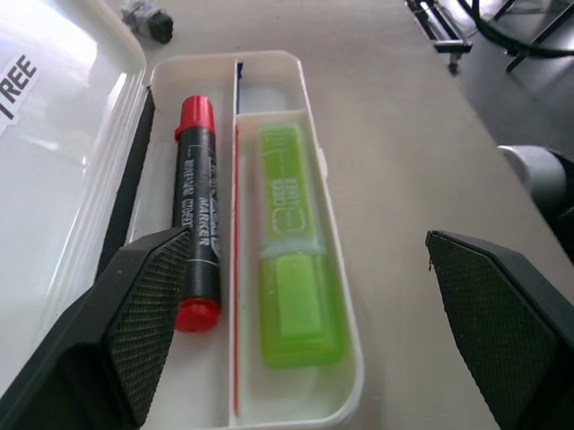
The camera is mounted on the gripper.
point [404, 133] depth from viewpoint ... 20.2 cm
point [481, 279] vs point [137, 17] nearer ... point [481, 279]
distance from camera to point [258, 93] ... 20.9 cm
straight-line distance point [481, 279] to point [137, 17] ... 27.5 cm
